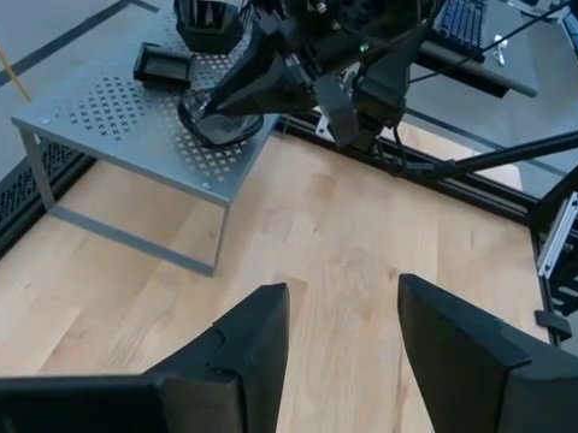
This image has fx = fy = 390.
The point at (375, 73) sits 604 mm from the camera.
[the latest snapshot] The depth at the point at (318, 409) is 429 mm.
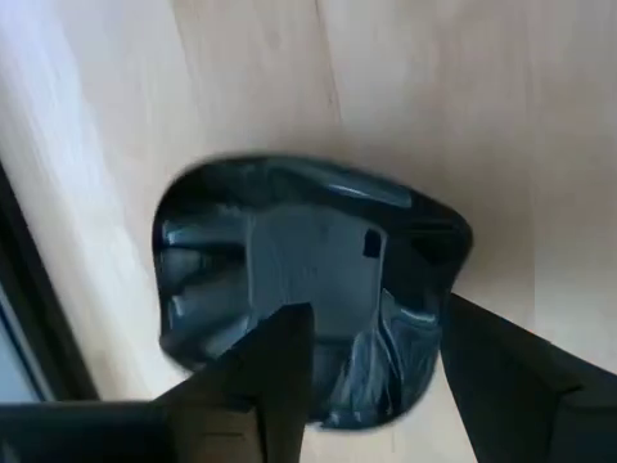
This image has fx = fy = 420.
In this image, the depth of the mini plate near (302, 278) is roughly 106 mm.
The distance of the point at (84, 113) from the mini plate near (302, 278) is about 105 mm.
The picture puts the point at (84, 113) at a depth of 151 mm.
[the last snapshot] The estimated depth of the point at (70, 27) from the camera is 140 mm.
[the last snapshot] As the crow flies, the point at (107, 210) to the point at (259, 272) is 86 mm.
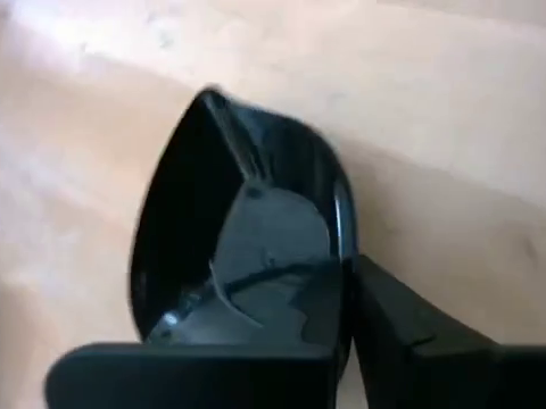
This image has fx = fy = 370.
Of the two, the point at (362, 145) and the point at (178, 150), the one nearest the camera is the point at (362, 145).
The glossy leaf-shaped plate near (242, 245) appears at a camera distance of 128 mm.
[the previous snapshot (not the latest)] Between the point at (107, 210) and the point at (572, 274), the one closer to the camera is the point at (572, 274).
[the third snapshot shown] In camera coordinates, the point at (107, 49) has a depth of 197 mm.
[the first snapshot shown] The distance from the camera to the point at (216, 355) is 64 mm.
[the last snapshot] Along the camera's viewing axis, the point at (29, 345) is 200 mm out.
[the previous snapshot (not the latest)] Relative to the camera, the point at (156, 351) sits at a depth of 185 mm.
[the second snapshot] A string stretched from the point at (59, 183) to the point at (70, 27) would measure 60 mm.
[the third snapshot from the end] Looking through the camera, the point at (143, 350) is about 427 mm away.
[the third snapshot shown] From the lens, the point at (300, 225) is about 119 mm away.
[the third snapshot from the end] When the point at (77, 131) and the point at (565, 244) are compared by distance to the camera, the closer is the point at (77, 131).
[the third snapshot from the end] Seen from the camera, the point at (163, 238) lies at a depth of 519 mm.
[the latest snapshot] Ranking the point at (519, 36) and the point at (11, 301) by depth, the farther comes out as the point at (11, 301).
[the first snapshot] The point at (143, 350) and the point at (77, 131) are 239 mm apart.
